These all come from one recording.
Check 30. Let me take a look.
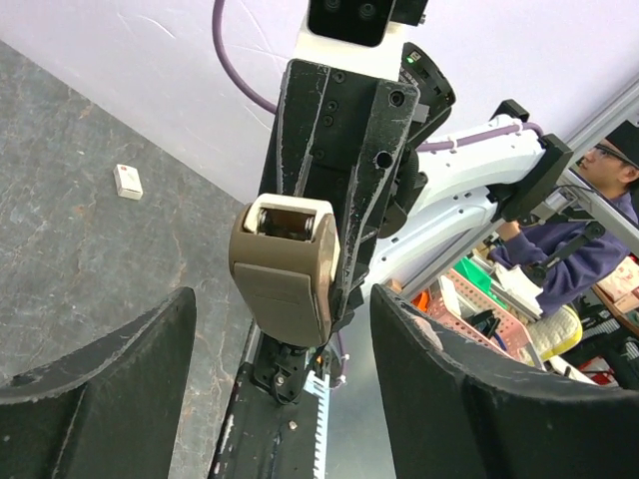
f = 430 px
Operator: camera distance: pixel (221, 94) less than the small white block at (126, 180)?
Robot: no
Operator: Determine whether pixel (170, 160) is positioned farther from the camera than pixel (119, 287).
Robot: yes
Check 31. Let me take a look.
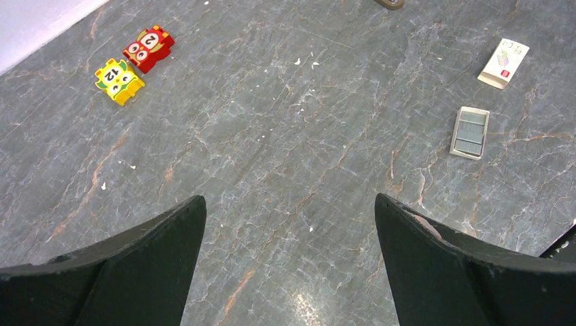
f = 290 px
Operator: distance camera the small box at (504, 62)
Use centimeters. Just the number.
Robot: 33.6
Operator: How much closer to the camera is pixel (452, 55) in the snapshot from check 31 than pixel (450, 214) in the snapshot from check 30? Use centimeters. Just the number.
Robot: 14.8
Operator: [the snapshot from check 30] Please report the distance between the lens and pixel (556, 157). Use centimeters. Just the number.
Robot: 47.8
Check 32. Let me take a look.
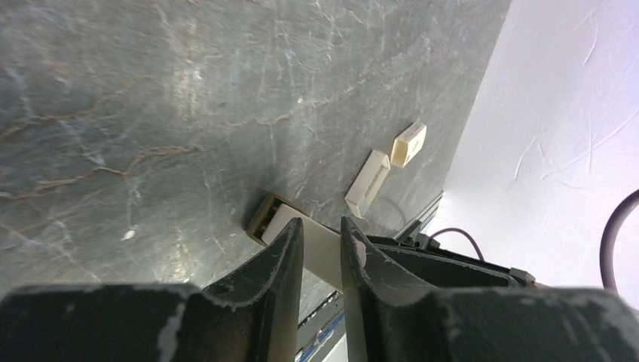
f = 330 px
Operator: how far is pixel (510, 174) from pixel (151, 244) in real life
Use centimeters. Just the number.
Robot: 76.4
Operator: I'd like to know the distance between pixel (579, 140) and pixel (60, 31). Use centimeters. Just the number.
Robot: 80.6
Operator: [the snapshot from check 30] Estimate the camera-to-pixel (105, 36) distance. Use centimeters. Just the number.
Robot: 68.5
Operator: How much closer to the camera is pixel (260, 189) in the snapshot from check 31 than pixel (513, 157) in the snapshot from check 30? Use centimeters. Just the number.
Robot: 9.8
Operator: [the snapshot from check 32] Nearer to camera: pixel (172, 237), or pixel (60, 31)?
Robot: pixel (60, 31)
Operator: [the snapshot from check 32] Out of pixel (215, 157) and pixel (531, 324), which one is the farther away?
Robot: pixel (215, 157)
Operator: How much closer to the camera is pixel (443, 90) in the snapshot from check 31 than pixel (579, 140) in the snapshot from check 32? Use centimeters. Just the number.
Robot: 28.9
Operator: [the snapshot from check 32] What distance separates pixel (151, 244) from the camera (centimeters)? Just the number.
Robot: 13.2
